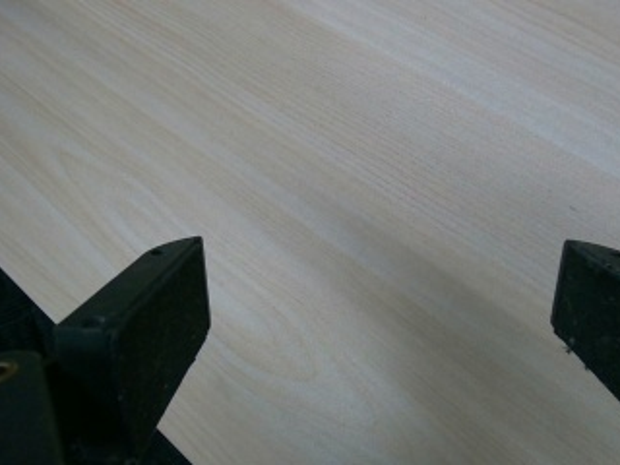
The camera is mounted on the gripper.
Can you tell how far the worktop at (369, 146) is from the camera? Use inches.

about 7.0 in

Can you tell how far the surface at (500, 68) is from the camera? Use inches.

about 6.5 in

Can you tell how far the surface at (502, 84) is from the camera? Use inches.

about 6.5 in

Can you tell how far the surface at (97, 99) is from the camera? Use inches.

about 9.0 in

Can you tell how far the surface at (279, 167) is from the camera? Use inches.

about 7.5 in

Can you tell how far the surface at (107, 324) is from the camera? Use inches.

about 2.6 in

